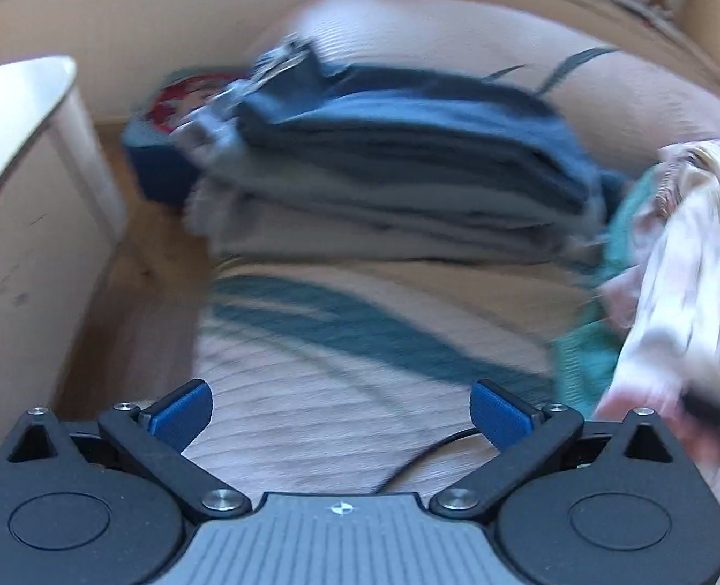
Now find how far the surface at (81, 108) is from the surface at (443, 97). Give it in inches.
Answer:
I'd say 15.9 inches.
Depth reading at the surface at (341, 177) (inches)?
Answer:
10.5 inches.
What's the camera depth reading for the surface at (338, 559) (inches)?
Answer:
It's 1.9 inches away.
What's the distance between the surface at (338, 559) and the surface at (257, 212) (inches)?
Answer:
10.7 inches or so.
Which is further off, the surface at (426, 57) or the surface at (443, 97)?
Answer:
The surface at (426, 57) is further away.
How far does the camera sit from the surface at (519, 73) (inches)?
Answer:
14.8 inches from the camera.
